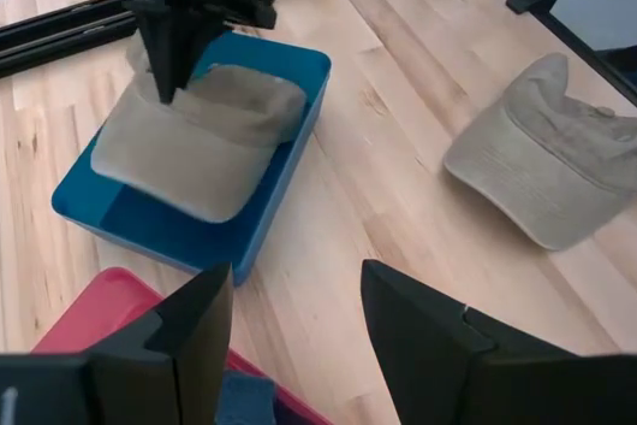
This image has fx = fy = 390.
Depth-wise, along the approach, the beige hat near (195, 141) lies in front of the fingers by 21.7 centimetres.
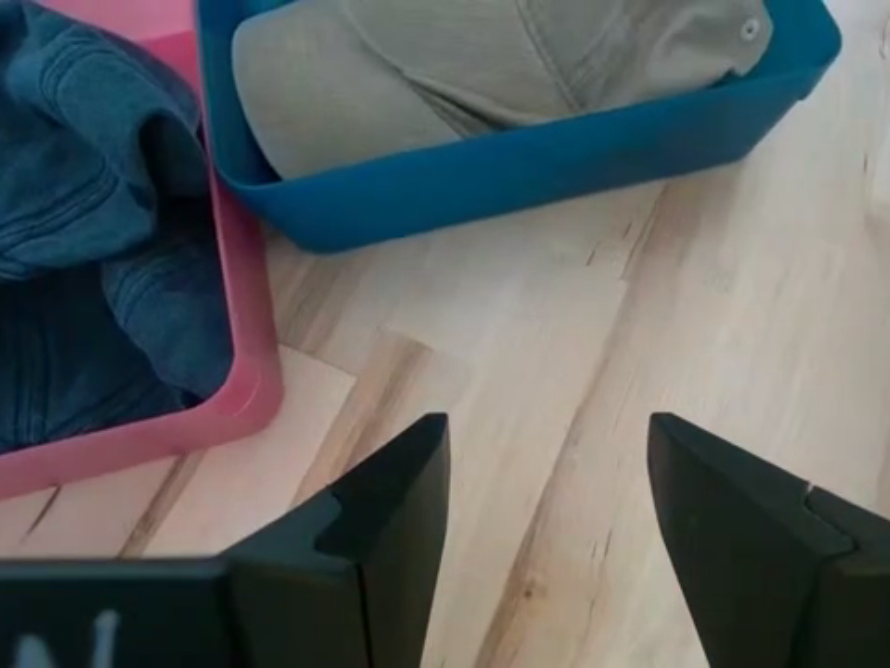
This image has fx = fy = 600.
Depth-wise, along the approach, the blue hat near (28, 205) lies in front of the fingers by 13.4 centimetres.
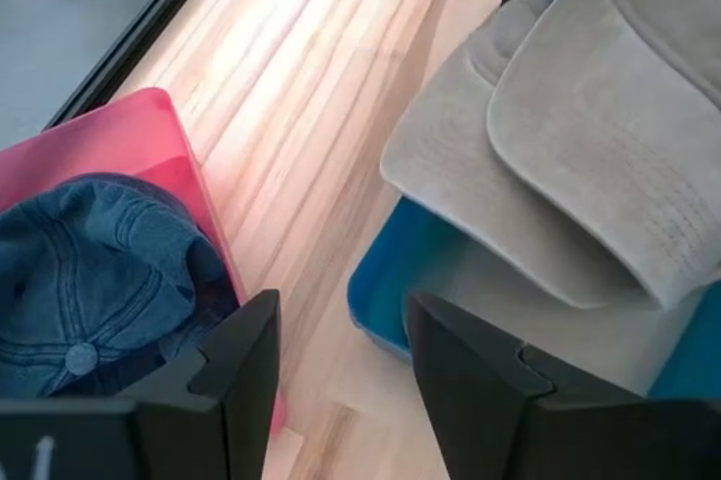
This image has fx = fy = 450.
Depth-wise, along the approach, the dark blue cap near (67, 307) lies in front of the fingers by 13.5 centimetres.
